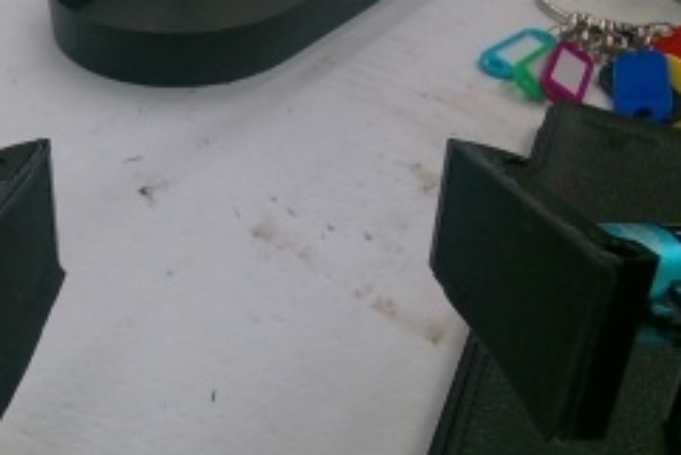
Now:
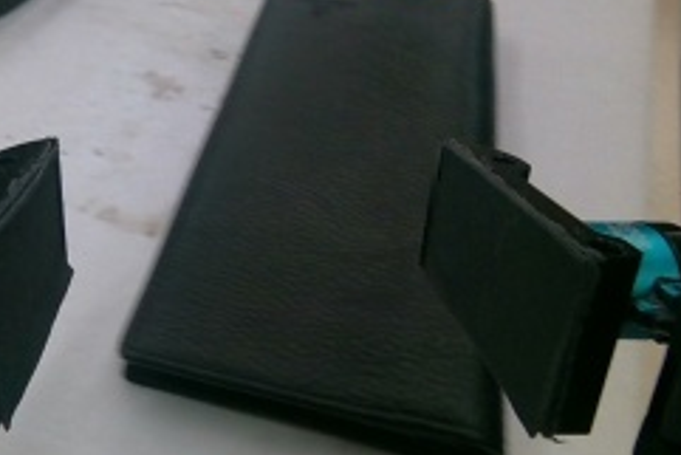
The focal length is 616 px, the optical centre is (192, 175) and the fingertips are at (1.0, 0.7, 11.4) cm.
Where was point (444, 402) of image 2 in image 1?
out of view
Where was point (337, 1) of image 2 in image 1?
[635, 135]
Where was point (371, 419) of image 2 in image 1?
out of view
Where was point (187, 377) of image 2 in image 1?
out of view
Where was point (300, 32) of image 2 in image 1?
[598, 161]
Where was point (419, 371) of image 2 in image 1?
out of view
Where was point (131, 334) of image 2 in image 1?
out of view
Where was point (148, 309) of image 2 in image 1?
[465, 431]
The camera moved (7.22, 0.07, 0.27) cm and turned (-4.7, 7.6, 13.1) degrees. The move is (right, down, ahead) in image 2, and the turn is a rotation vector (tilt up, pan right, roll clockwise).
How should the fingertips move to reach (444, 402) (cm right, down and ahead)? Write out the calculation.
In image 1: out of view, so can't triangulate
Depth ≈ 14.1 cm
Right of the camera = (x − centre x) × depth / focal length = (444 − 192) × 14.1 / 616 = 5.8 cm
Down from the camera = (y − centre y) × depth / focal length = (402 − 175) × 14.1 / 616 = 5.2 cm
From the fingertips = (right, down, depth) − fingertips = (5.8, 5.2, 14.1) − (1.0, 0.7, 11.4) = (4.8, 4.5, 2.7) cm
Between the fingers? no
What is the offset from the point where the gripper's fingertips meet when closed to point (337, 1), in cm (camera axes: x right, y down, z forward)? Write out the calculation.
In image 1: (635, 135)
Lens distortion: small
Corrected for the turn = (635, 135) rotated by (4.7, -7.6, -13.1) degrees = (503, 5)
Disparity in x = 503 − 337 = 166 px
Pixels from centre = 503 − 192 = 311 px
Depth = (focal length × move right − pixels from centre × move ahead) / disparity = (616 × 7.22 − 311 × 0.27) / 166 = (4447.52 − 83.97) / 166 = 4363.55 / 166 = 26.3 cm
Right of the camera = (x − centre x) × depth / focal length = (337 − 192) × 26.3 / 616 = 6.2 cm
Down from the camera = (y − centre y) × depth / focal length = (1 − 175) × 26.3 / 616 = -7.4 cm
From the fingertips = (right, down, depth) − fingertips = (6.2, -7.4, 26.3) − (1.0, 0.7, 11.4) = (5.2, -8.1, 14.9) cm
Between the fingers? no
